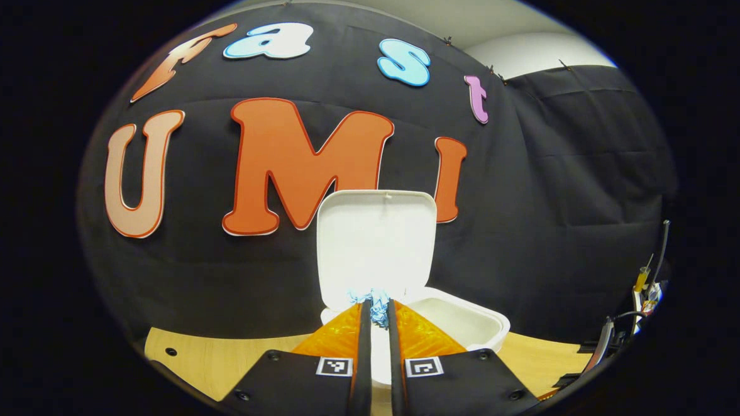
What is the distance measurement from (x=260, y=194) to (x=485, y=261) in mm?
784

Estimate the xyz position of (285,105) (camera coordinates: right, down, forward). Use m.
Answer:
(-0.181, -0.250, 0.354)

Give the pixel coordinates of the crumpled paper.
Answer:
[375,300]

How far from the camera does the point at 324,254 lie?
0.278 meters

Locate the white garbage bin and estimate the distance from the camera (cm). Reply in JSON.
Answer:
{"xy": [469, 325], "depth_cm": 25.3}

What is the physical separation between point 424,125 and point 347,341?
61.7 centimetres

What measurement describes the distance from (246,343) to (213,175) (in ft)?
1.794

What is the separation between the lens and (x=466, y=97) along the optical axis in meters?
0.645

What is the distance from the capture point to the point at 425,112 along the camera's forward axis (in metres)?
0.548

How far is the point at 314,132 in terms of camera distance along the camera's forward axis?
398mm

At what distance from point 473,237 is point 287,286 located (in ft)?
2.214

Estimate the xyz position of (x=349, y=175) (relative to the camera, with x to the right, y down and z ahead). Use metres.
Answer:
(-0.047, -0.084, 0.452)

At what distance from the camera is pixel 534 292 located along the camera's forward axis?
0.509 meters

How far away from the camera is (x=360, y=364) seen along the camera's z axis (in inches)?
2.31

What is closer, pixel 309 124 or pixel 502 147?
pixel 309 124

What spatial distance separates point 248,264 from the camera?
376mm

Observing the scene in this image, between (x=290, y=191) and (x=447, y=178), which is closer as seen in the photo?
(x=290, y=191)

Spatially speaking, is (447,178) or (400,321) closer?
(400,321)

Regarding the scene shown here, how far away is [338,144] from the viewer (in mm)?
427
